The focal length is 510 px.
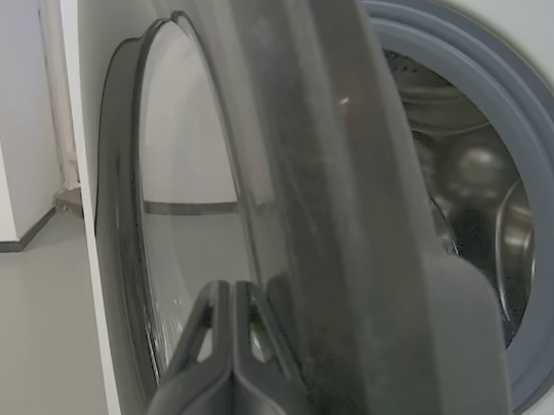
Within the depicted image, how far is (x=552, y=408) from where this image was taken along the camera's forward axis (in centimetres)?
29.2

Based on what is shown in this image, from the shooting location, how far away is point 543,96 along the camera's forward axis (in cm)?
25.7

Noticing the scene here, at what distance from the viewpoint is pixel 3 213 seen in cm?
150.6

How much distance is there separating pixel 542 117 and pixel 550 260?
0.073 meters

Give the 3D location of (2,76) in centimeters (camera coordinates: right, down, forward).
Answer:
(-82.5, -39.8, 142.8)

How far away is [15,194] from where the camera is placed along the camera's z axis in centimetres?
153.3

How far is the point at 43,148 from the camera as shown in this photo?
5.534ft

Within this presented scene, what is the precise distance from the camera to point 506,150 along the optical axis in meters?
0.274

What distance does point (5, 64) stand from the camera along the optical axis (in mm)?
1432

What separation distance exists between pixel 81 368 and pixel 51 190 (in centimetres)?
102.7

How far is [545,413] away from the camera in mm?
295

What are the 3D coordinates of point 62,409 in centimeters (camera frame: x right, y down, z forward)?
(-35.9, 34.0, 80.2)

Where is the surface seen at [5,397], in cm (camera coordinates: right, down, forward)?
(-47.2, 33.3, 82.2)

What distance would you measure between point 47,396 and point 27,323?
0.949 ft

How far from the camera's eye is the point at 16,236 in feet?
5.004
